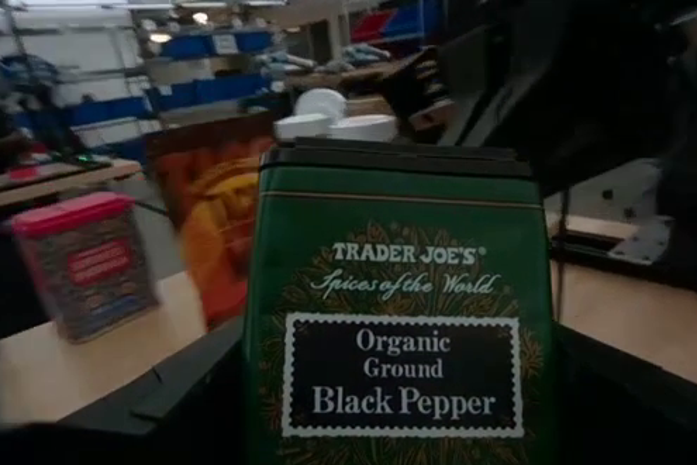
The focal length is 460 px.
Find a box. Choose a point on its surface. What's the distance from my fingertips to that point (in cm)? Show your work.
Where the fingertips would meet: at (394, 337), depth ~ 11.0 cm
Box: at (78, 237), depth ~ 28.2 cm
Forward = object depth - fingertip depth = 28.2 - 11.0 = 17.2 cm
Right of the fingertips ~ -18.1 cm
Down from the fingertips ~ -3.2 cm
Straight-line distance = sqrt(forward**2 + right**2 + down**2) = sqrt(17.2**2 + (-18.1)**2 + (-3.2)**2) = 25.2 cm
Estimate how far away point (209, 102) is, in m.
4.619
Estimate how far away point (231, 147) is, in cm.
25.9
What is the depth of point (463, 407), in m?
0.082
